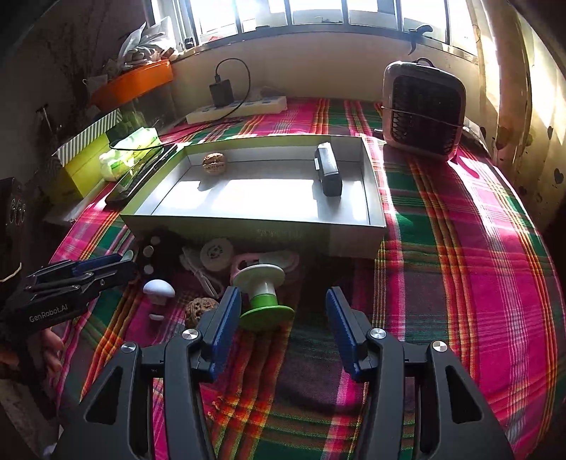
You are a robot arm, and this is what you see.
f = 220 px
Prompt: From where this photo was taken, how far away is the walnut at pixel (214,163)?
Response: about 24.9 centimeters

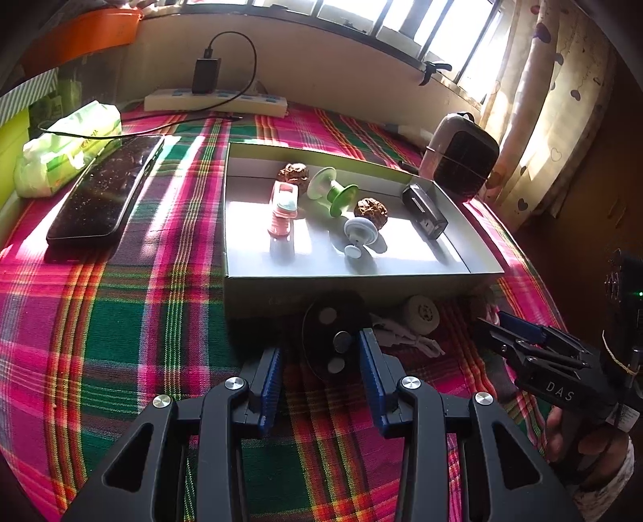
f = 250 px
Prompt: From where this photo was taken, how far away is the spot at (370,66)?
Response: about 41.3 centimeters

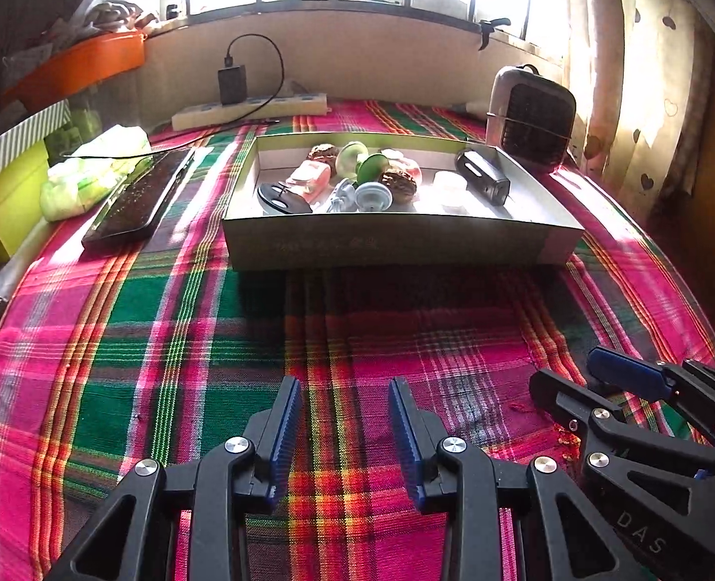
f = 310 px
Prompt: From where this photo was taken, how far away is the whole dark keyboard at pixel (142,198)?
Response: about 21.6 centimeters

